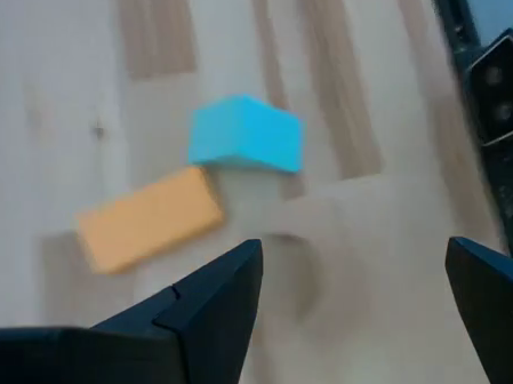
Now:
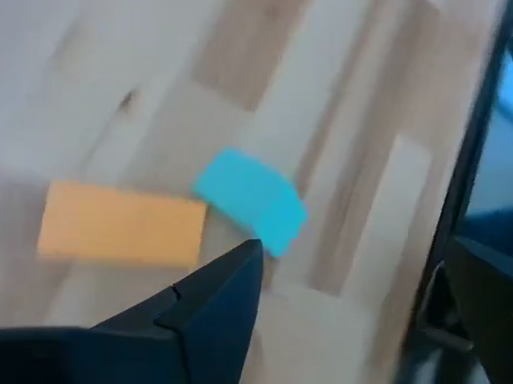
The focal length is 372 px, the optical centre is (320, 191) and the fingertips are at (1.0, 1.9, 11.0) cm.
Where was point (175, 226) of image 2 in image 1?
[184, 198]
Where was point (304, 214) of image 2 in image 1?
[297, 120]
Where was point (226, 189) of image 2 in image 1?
[217, 142]
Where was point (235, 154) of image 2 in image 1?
[207, 110]
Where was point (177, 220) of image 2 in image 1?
[182, 191]
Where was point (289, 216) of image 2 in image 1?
[285, 130]
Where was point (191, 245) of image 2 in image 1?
[207, 205]
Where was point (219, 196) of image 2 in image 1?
[214, 151]
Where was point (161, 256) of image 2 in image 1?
[188, 226]
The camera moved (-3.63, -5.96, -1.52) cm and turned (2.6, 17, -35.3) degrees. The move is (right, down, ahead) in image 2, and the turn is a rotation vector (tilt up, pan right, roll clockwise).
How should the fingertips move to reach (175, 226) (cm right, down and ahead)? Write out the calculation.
Match in image 1: (184, 198)
Lens distortion: small
Corrected for the turn = (184, 198) rotated by (-2.6, -17, 35.3) degrees = (68, 87)
Parallax in y = 87 - 226 = -139 px
Pixels from centre = 87 - 191 = -104 px
Depth = (focal length * move down - pixels from centre * move ahead) / parallax = (372 * (-5.96) - (-104) * (-1.52)) / (-139) = (-2217.12 - 158.08) / (-139) = -2375.2 / (-139) = 17.1 cm
Right of the camera = (x - centre x) * depth / focal length = (175 - 320) * 17.1 / 372 = -6.7 cm
Down from the camera = (y - centre y) * depth / focal length = (226 - 191) * 17.1 / 372 = 1.6 cm
From the fingertips = (right, down, depth) - fingertips = (-6.7, 1.6, 17.1) - (1.0, 1.9, 11.0) = (-7.7, -0.3, 6.1) cm
Would the fingertips close on that exact spot? no
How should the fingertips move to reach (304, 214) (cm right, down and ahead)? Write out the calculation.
Match in image 1: (297, 120)
Lens distortion: small
Corrected for the turn = (297, 120) rotated by (-2.6, -17, 35.3) degrees = (232, 100)
Parallax in y = 100 - 214 = -114 px
Pixels from centre = 100 - 191 = -91 px
Depth = (focal length * move down - pixels from centre * move ahead) / parallax = (372 * (-5.96) - (-91) * (-1.52)) / (-114) = (-2217.12 - 138.32) / (-114) = -2355.44 / (-114) = 20.7 cm
Right of the camera = (x - centre x) * depth / focal length = (304 - 320) * 20.7 / 372 = -0.9 cm
Down from the camera = (y - centre y) * depth / focal length = (214 - 191) * 20.7 / 372 = 1.3 cm
From the fingertips = (right, down, depth) - fingertips = (-0.9, 1.3, 20.7) - (1.0, 1.9, 11.0) = (-1.9, -0.6, 9.7) cm
Would the fingertips close on that exact spot? no
